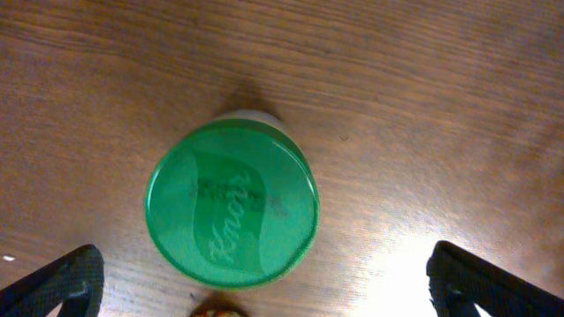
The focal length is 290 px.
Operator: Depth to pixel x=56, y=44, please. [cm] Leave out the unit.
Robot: 16.7
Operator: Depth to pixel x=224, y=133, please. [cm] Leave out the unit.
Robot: 9.8
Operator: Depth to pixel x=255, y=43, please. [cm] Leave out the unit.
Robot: 17.1
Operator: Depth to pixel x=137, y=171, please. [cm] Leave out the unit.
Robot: 18.7
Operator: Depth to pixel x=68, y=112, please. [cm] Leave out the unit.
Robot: 17.7
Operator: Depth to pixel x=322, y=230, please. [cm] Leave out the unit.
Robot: 20.2
